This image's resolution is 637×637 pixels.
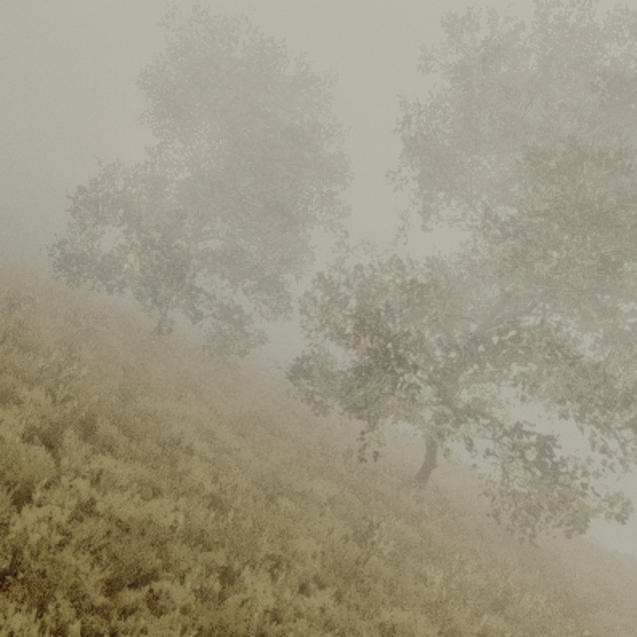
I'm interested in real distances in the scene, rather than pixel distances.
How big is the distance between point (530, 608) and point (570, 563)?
21.2 ft

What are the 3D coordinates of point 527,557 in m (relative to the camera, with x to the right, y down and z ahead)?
(4.94, 5.80, 12.47)

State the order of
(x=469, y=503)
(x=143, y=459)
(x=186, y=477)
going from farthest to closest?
(x=469, y=503)
(x=143, y=459)
(x=186, y=477)

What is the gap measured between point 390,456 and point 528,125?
11.8 metres

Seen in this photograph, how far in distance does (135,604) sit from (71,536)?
1134 mm

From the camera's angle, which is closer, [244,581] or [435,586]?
[244,581]

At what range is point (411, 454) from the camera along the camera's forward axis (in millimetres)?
24031

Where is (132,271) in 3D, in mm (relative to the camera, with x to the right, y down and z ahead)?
(-8099, -1924, 21654)

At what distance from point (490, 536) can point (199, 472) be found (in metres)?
9.22

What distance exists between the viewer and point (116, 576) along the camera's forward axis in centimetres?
470

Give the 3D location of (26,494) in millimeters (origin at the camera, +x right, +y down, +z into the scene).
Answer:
(-3230, 1959, 5278)

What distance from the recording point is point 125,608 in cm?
424

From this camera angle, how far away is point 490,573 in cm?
984

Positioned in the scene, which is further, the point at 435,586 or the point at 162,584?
the point at 435,586

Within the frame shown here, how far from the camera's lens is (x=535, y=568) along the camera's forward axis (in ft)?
40.2

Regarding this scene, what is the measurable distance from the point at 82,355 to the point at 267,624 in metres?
10.2

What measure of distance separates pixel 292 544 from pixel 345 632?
195cm

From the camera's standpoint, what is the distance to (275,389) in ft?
81.6

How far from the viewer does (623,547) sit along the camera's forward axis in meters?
31.3

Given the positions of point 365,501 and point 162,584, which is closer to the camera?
point 162,584

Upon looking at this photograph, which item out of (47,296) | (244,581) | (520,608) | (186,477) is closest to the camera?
(244,581)

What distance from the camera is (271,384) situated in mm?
26054
